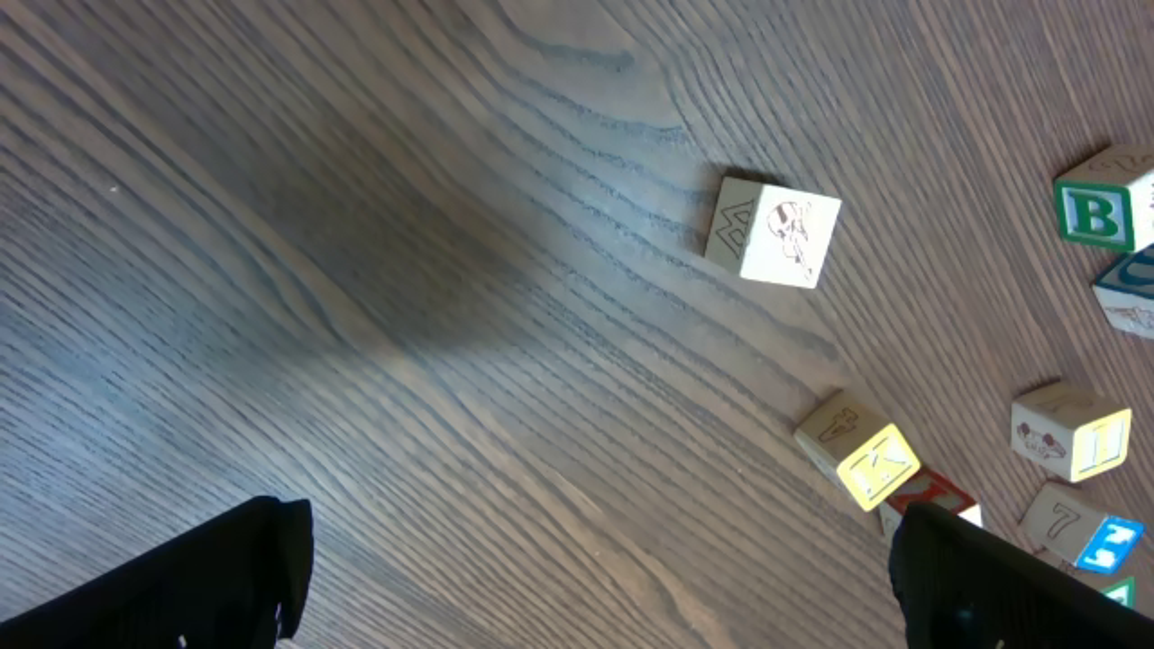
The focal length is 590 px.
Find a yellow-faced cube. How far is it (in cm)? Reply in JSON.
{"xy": [851, 440], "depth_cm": 22.8}
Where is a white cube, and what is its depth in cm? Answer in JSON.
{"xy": [770, 231], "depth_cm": 18.7}
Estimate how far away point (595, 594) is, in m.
0.258
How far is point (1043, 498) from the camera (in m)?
0.302
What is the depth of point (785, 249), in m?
0.189
